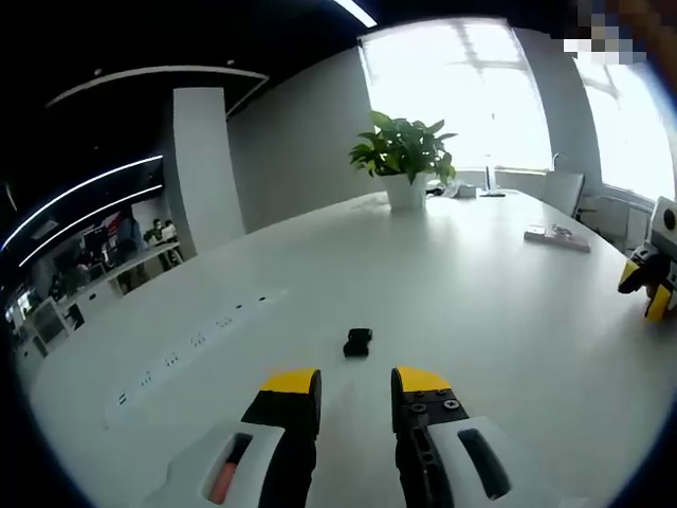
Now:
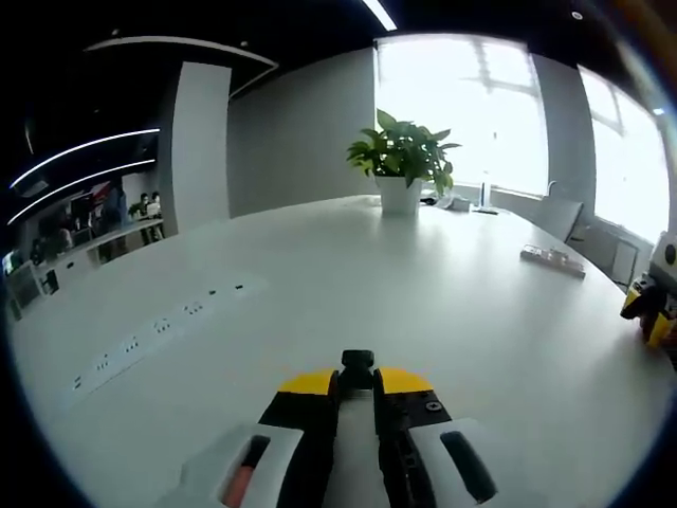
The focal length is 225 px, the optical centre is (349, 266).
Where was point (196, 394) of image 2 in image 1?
[233, 396]
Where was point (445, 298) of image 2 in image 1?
[453, 288]
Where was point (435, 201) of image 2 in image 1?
[442, 191]
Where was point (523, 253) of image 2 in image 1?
[526, 234]
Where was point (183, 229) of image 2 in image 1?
[201, 249]
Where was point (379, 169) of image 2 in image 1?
[381, 169]
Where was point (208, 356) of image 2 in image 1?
[241, 363]
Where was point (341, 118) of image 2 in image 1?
[339, 121]
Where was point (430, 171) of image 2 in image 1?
[431, 164]
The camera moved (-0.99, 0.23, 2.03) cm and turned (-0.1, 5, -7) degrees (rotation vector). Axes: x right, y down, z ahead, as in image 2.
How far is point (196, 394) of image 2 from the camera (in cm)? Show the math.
Same point in image 1: (233, 396)
Lens distortion: too large to triangulate
Estimated depth ≈ 10.7 cm
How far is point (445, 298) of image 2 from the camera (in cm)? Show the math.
Same point in image 1: (453, 288)
Lens distortion: too large to triangulate
Estimated depth ≈ 22.4 cm
